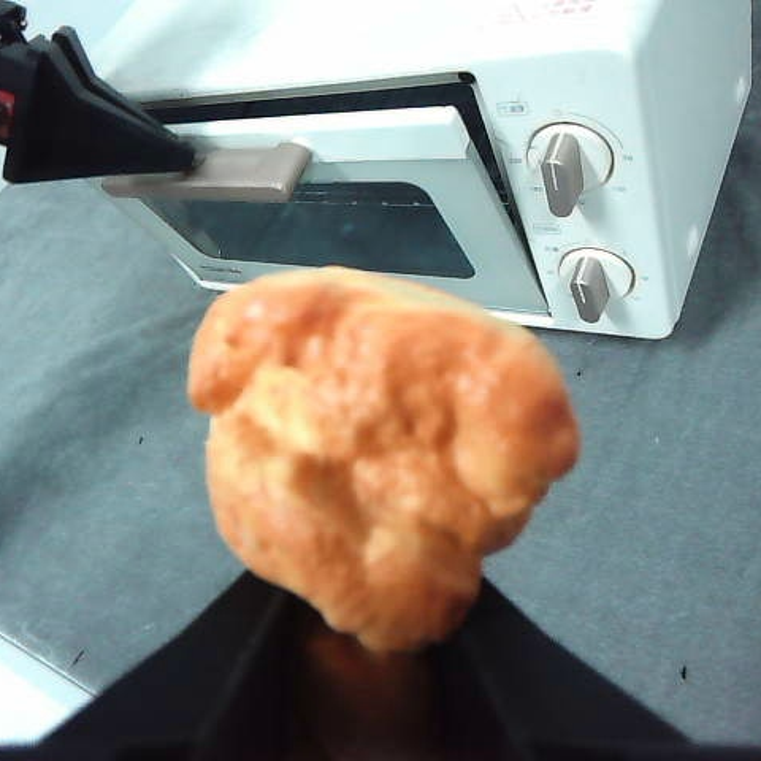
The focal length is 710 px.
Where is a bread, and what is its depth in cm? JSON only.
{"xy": [379, 452], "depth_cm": 8.1}
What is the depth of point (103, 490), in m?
0.531
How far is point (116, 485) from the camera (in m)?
0.527
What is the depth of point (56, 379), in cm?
63.6
